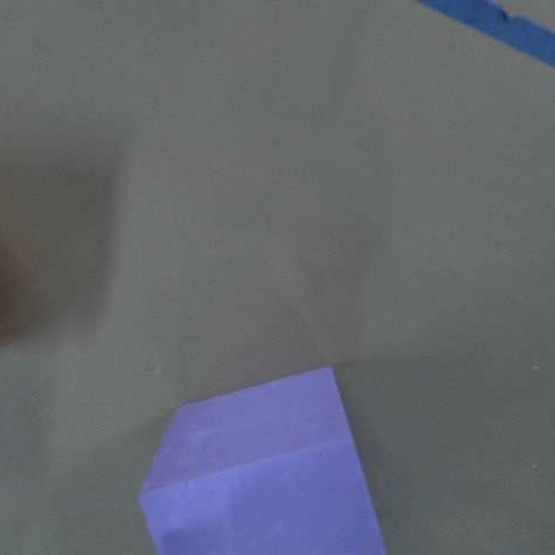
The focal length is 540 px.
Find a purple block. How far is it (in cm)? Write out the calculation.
Location: (257, 474)
Endpoints: (146, 517), (358, 459)
Size in pixels = sqrt((358 - 146)^2 + (517 - 459)^2) = 220 px
True size: about 5.9 cm
Depth = focal length * true size / size in pixels = 540 * 5.9 / 220 = 14.5 cm
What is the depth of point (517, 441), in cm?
20.2
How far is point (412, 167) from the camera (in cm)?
18.6
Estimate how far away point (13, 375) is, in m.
0.204
